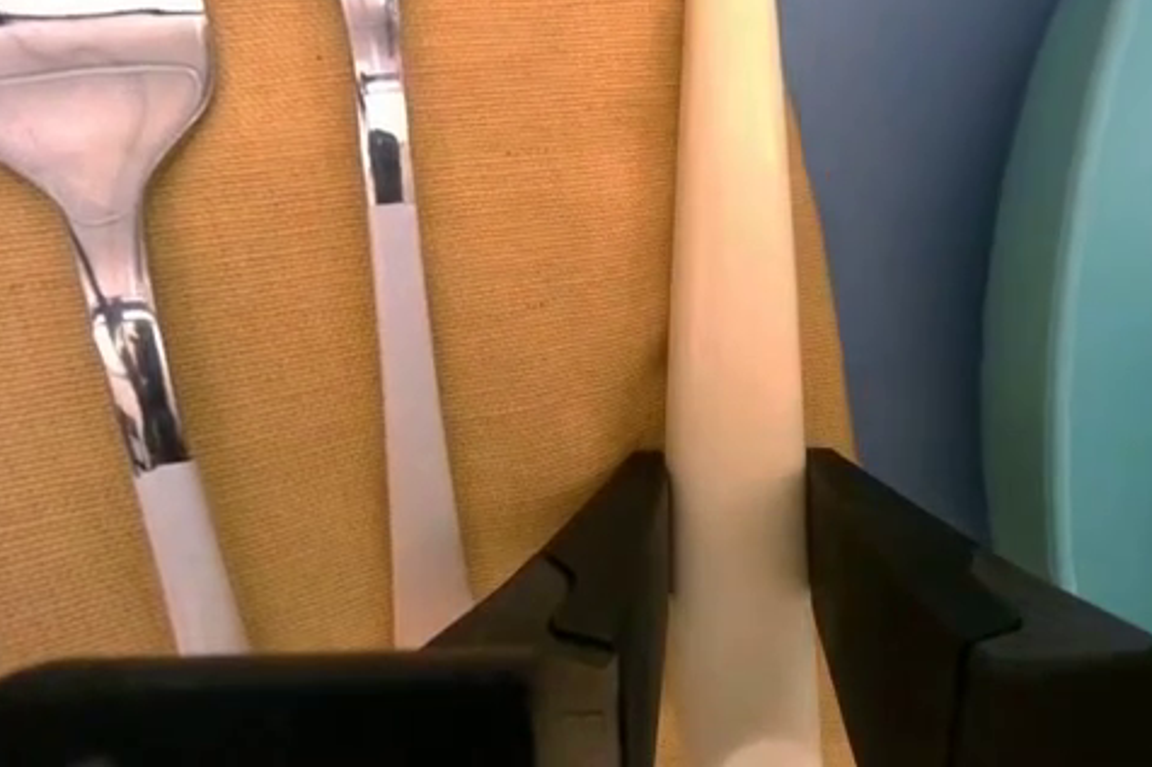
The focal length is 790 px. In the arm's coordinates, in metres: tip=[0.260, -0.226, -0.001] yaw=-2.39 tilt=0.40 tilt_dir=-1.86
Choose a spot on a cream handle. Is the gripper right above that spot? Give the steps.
Cream handle: at (746, 659)
Going straight down, the gripper lands at: (725, 476)
Gap right in the image ≈ -0.004 m
Gap up in the image ≈ -0.019 m
Image right, in the arm's axes = (cos(yaw), sin(yaw)) = (cos(-2.39), sin(-2.39)) = (-0.731, -0.683)
Image up, in the arm's axes = (-sin(yaw), cos(yaw)) = (0.683, -0.731)
Move = gap right × image right + gap up × image up = -0.004 × (-0.731, -0.683) + (-0.019) × (0.683, -0.731) = (-0.010, 0.017) m
Target = tip + move = (0.260, -0.226) + (-0.010, 0.017) = (0.250, -0.209) m
Distance to move = √((-0.010)² + 0.017²) = 0.01972 m
Lined up (within 0.02 m)? 0.01972 < 0.02, so yes
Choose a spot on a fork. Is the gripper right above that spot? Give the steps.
Fork: at (56, 27)
Going straight down, the gripper lands at: (725, 476)
Gap right in the image ≈ -0.075 m
Gap up in the image ≈ 0.055 m
Image right, in the arm's axes = (cos(yaw), sin(yaw)) = (cos(-2.39), sin(-2.39)) = (-0.731, -0.683)
Image up, in the arm's axes = (-sin(yaw), cos(yaw)) = (0.683, -0.731)
Move = gap right × image right + gap up × image up = -0.075 × (-0.731, -0.683) + 0.055 × (0.683, -0.731) = (0.092, 0.011) m
Target = tip + move = (0.260, -0.226) + (0.092, 0.011) = (0.352, -0.215) m
Distance to move = √(0.092² + 0.011²) = 0.093 m
Lined up (within 0.02 m)? 0.093 ≥ 0.02, so no
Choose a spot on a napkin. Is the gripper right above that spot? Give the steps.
Napkin: at (13, 581)
Going straight down, the gripper lands at: (725, 476)
Gap right in the image ≈ -0.084 m
Gap up in the image ≈ -0.004 m
Image right, in the arm's axes = (cos(yaw), sin(yaw)) = (cos(-2.39), sin(-2.39)) = (-0.731, -0.683)
Image up, in the arm's axes = (-sin(yaw), cos(yaw)) = (0.683, -0.731)
Move = gap right × image right + gap up × image up = -0.084 × (-0.731, -0.683) + (-0.004) × (0.683, -0.731) = (0.059, 0.060) m
Target = tip + move = (0.260, -0.226) + (0.059, 0.060) = (0.319, -0.166) m
Distance to move = √(0.059² + 0.060²) = 0.084 m
Lined up (within 0.02 m)? 0.084 ≥ 0.02, so no
